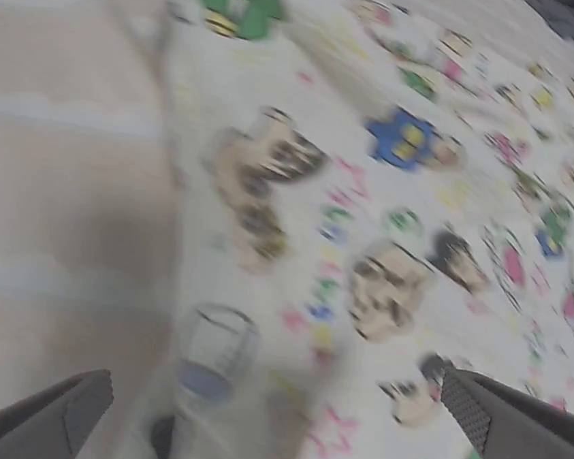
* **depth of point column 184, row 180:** 6 inches
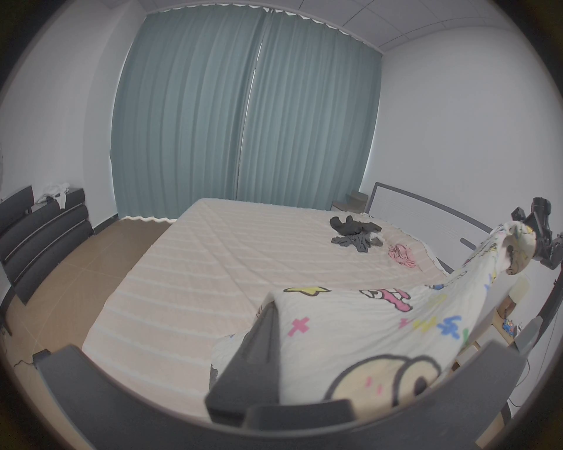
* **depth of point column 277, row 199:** 72 inches
